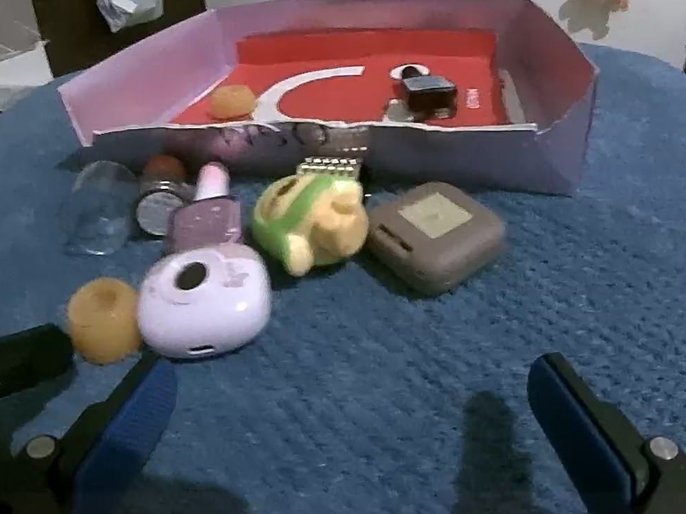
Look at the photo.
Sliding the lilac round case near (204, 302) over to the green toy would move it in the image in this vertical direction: up.
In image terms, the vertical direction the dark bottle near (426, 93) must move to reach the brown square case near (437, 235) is down.
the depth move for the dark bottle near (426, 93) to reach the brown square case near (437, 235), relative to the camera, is closer
